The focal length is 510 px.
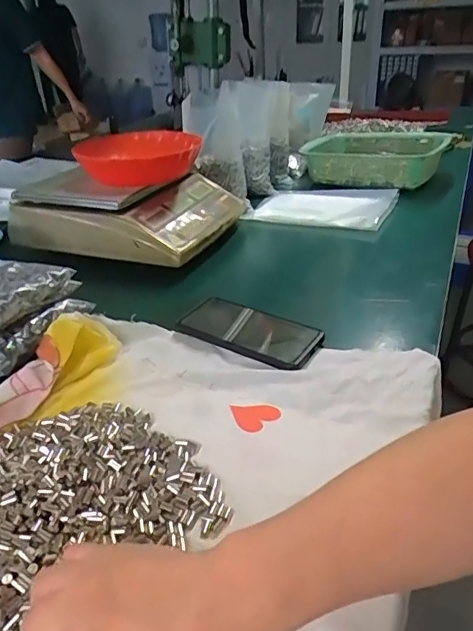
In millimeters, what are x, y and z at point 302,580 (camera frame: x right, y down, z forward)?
(32, 131, 253)

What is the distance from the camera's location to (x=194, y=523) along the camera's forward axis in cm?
37.2

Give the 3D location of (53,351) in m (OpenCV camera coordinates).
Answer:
(-0.185, 0.036, 0.515)

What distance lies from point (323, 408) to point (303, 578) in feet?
0.76

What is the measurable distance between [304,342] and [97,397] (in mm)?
223

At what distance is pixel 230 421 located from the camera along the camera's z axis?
0.47m

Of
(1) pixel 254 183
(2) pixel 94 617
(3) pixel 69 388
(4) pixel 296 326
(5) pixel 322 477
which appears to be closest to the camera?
(2) pixel 94 617

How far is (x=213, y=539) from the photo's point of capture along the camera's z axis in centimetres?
36.1

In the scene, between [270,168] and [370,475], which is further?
[270,168]

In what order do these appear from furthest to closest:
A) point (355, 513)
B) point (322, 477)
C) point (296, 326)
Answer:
1. point (296, 326)
2. point (322, 477)
3. point (355, 513)

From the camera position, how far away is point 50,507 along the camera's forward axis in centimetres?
36.7

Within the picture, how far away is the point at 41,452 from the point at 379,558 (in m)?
0.27

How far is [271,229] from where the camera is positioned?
0.94 m

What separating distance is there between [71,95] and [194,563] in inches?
96.13

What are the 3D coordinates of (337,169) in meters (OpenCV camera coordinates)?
(0.212, -0.306, 1.066)

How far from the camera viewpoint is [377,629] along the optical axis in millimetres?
305

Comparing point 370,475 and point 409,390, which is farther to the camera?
point 409,390

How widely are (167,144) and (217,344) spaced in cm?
45.1

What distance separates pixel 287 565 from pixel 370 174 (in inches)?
36.89

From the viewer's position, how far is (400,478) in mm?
282

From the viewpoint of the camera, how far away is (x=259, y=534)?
0.27 meters

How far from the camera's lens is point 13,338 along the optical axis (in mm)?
515

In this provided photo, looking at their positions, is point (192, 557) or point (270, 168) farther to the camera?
point (270, 168)
